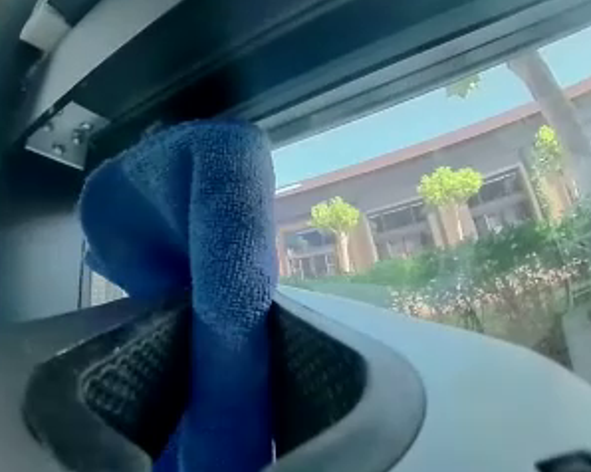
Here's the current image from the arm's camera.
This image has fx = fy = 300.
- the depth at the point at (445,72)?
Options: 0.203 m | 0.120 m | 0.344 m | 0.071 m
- 0.120 m
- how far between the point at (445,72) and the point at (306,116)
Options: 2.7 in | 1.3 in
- 2.7 in
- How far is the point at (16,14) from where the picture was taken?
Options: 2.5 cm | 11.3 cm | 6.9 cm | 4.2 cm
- 11.3 cm
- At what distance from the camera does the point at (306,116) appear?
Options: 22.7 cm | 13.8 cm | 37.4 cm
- 13.8 cm
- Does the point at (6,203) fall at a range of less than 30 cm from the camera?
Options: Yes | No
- Yes
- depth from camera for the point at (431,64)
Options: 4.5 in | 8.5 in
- 4.5 in
